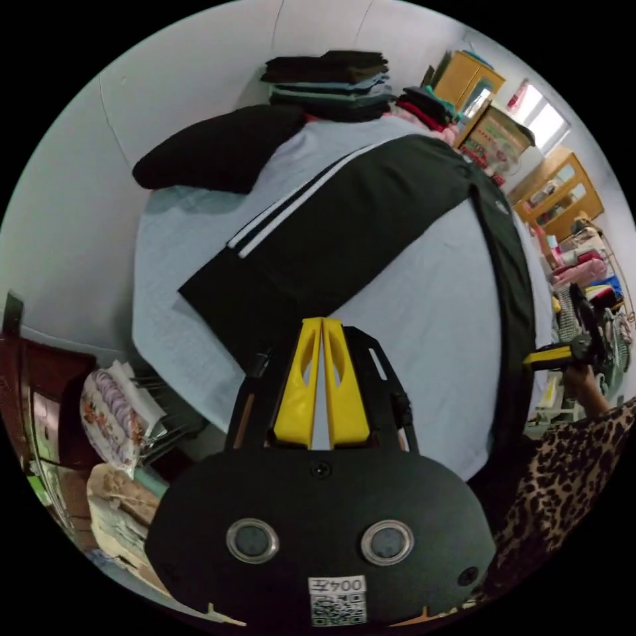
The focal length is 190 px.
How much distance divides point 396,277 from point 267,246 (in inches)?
8.15

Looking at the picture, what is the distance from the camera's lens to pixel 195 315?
229 mm

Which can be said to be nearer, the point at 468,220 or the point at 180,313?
the point at 180,313

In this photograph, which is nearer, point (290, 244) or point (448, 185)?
point (290, 244)

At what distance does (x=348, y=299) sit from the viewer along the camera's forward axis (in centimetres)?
26.2

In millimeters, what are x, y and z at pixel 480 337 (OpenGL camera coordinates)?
(325, -27, -300)

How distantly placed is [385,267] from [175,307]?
12.91 inches

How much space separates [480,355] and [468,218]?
38.1 cm

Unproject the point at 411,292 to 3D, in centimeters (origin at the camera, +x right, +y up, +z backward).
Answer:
(14.9, 5.2, -28.5)

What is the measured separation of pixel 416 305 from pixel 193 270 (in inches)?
13.92

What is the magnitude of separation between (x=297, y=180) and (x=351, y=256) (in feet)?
0.640

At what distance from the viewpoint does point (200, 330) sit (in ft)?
0.746

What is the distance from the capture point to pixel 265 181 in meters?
0.284

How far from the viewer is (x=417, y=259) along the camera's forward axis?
30.4cm

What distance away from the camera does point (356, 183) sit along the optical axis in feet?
1.042

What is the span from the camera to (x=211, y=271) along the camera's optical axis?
23.5 centimetres

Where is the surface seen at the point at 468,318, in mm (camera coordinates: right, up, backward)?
(288, 12, -301)

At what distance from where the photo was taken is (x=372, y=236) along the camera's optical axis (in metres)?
0.294

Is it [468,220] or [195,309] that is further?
[468,220]

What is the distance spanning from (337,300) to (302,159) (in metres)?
0.339

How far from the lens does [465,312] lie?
0.993 ft
